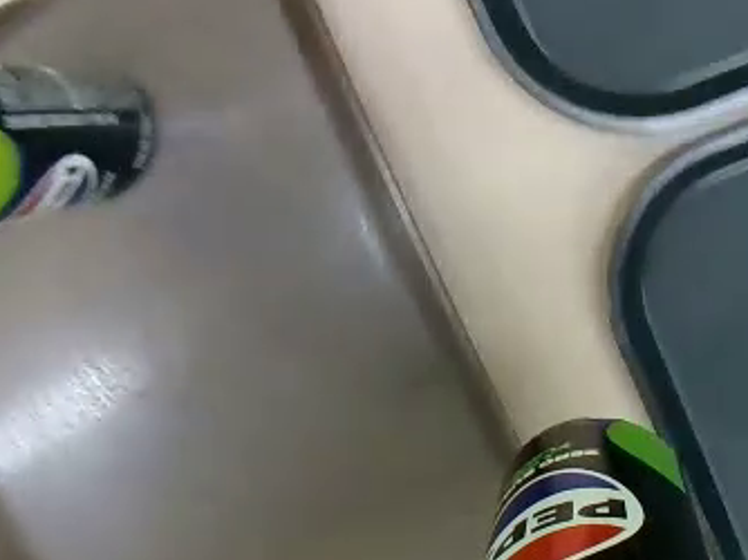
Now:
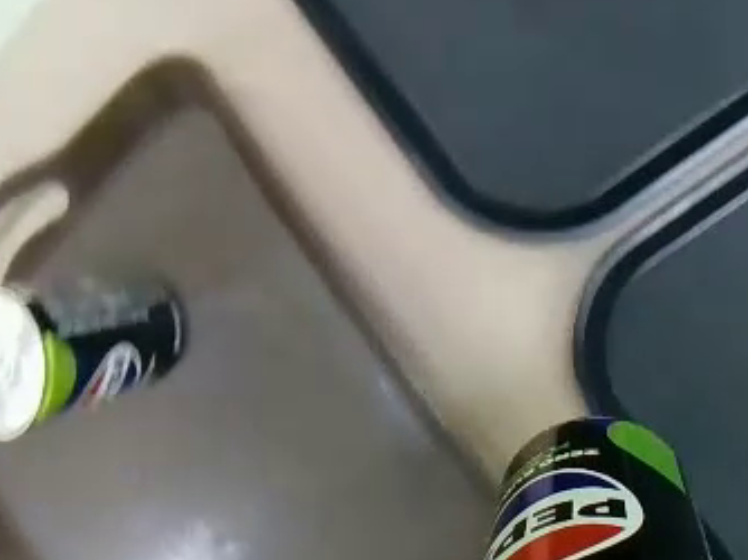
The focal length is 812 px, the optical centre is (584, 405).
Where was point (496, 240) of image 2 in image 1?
[544, 105]
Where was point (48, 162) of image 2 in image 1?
out of view
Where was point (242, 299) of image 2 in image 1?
[229, 121]
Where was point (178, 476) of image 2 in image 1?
[112, 317]
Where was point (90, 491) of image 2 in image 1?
[7, 320]
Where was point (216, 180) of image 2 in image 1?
out of view
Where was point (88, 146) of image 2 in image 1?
out of view
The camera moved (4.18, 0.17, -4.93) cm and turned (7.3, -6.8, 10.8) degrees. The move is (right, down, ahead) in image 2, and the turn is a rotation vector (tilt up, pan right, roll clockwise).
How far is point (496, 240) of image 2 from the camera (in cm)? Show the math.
Same point in image 1: (544, 105)
Lens distortion: too large to triangulate
Depth ~ 34.2 cm
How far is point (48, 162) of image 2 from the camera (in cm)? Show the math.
Same point in image 1: out of view, so can't triangulate
Depth ~ 31.3 cm
